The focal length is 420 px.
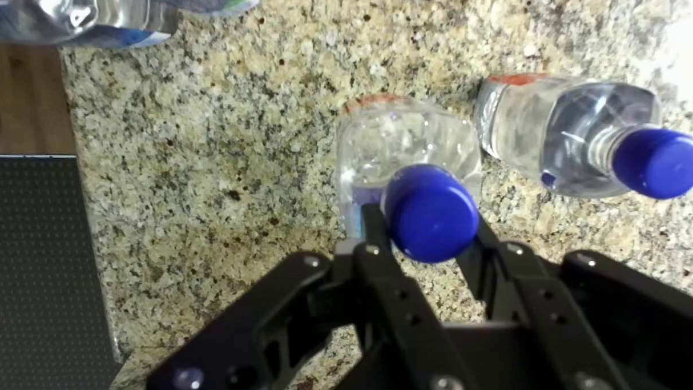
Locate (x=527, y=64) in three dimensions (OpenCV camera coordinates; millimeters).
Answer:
(147, -106, 340)

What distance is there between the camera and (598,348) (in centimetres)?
7.8

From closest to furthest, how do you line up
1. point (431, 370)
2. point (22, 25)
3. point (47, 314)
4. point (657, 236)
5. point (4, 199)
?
1. point (431, 370)
2. point (22, 25)
3. point (657, 236)
4. point (4, 199)
5. point (47, 314)

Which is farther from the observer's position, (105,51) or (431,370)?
(105,51)

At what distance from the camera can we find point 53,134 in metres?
1.193

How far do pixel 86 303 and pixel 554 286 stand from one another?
157.9 cm

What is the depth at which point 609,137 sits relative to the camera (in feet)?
0.672

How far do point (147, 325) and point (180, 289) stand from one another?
53 mm

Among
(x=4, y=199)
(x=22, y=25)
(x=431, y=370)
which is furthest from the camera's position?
(x=4, y=199)

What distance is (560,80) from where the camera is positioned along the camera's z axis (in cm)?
24.5

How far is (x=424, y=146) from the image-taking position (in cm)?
18.6

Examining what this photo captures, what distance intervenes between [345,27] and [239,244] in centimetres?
20.9

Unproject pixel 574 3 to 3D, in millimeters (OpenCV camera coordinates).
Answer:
(178, -149, 326)

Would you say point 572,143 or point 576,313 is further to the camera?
point 572,143

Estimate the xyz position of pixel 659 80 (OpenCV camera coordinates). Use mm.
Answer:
(259, -95, 347)

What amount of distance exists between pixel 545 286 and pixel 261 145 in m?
0.287

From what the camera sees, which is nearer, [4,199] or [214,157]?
[214,157]

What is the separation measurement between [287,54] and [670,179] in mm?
262

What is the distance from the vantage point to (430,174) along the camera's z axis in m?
0.146

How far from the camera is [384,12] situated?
1.064 ft

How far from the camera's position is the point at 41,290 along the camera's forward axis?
1339 mm

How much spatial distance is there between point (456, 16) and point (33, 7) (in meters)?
0.272

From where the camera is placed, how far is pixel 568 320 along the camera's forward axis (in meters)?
0.089
